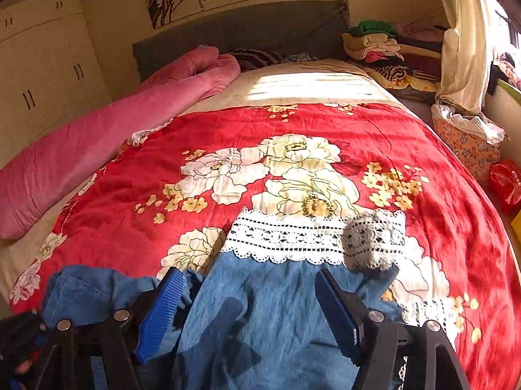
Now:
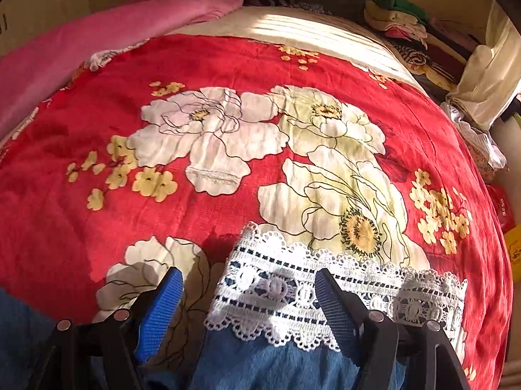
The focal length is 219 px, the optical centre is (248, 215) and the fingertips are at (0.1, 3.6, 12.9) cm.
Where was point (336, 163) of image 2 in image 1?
[301, 175]
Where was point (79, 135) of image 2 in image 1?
[141, 187]
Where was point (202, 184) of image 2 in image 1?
[221, 200]
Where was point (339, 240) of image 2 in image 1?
[301, 213]
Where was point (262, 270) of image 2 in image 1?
[250, 227]
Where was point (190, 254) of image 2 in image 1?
[216, 232]
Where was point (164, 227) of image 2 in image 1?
[201, 223]
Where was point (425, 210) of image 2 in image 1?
[377, 187]
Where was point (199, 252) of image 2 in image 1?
[220, 230]
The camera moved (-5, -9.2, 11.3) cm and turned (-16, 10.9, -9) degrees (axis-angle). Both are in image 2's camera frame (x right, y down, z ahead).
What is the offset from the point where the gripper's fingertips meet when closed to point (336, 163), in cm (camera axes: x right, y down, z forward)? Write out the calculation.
Match in image 1: (301, 175)
Lens distortion: too large to triangulate
Depth ≈ 19.7 cm
Right of the camera ≈ 8.6 cm
Down from the camera ≈ -5.0 cm
Offset = (right, down, depth) − fingertips = (8.6, -5.0, 19.7) − (0.1, 3.6, 12.9) = (8.5, -8.6, 6.8) cm
Between the fingers? no
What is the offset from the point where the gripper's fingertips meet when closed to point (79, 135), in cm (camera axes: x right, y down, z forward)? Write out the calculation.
Match in image 1: (141, 187)
Lens distortion: too large to triangulate
Depth ≈ 19.2 cm
Right of the camera ≈ -20.4 cm
Down from the camera ≈ -9.6 cm
Offset = (right, down, depth) − fingertips = (-20.4, -9.6, 19.2) − (0.1, 3.6, 12.9) = (-20.5, -13.2, 6.3) cm
Between the fingers? no
